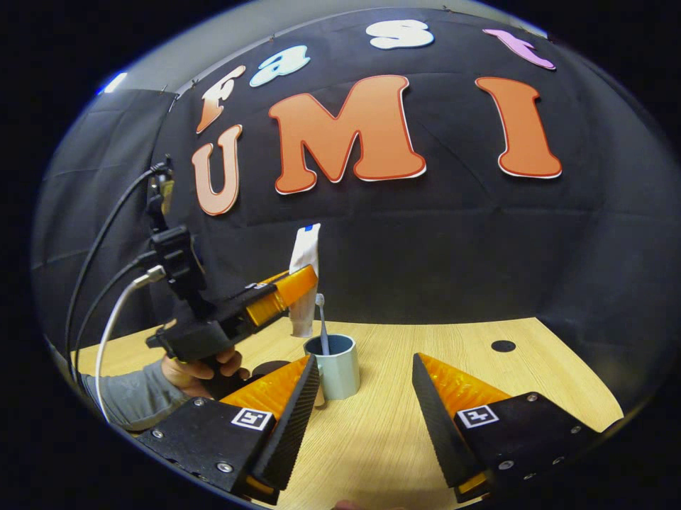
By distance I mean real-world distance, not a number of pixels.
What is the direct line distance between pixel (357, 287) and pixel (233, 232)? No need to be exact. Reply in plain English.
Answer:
Pixel (357, 287) and pixel (233, 232) sit about 18 in from each other.
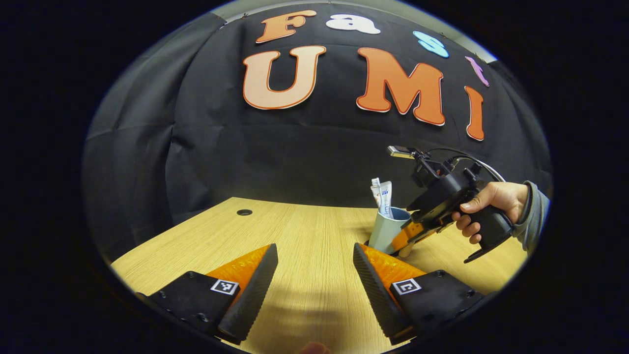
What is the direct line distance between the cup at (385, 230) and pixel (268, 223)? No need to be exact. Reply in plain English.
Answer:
The cup at (385, 230) and pixel (268, 223) sit about 13 in from each other.
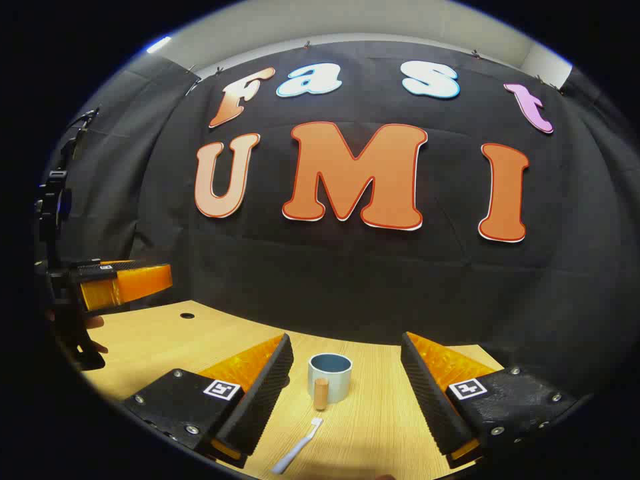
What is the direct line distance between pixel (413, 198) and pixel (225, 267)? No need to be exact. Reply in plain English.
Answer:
Pixel (413, 198) and pixel (225, 267) sit about 26 in from each other.
